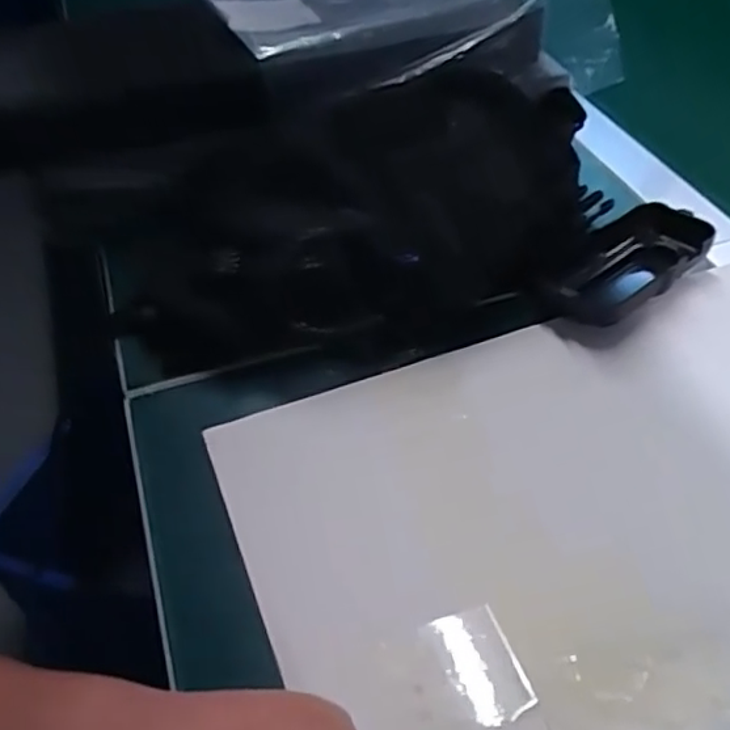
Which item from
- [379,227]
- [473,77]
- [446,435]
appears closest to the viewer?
[446,435]

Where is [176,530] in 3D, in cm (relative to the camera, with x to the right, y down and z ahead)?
(-8.5, 7.4, 33.6)

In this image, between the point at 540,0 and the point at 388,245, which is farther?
the point at 540,0

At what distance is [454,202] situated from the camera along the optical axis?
1.356 feet

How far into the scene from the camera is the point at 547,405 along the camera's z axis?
37.7cm

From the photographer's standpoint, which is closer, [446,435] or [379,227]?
[446,435]

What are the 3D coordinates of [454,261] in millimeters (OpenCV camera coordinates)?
(50, -58, 414)

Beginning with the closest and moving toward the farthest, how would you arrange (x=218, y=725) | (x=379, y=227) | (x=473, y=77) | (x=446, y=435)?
(x=218, y=725)
(x=446, y=435)
(x=379, y=227)
(x=473, y=77)

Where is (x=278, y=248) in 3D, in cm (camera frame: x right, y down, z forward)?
(-4.7, -6.3, 40.1)

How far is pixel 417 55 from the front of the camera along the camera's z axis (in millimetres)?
461

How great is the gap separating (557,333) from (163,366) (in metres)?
0.213

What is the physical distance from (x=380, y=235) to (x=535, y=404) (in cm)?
12.4

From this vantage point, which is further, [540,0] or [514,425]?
[540,0]

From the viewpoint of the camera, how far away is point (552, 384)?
15.10 inches

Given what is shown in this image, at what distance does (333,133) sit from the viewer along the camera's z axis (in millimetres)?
442

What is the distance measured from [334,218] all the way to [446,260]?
0.066 metres

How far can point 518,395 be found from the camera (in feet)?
1.253

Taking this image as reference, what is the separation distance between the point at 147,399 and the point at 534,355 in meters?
0.204

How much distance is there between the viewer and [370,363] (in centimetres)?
39.2

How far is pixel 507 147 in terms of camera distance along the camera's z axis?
42.7cm

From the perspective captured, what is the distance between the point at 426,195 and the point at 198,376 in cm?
15.9

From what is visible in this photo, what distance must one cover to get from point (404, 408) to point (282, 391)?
64mm

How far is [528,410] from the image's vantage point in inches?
14.79
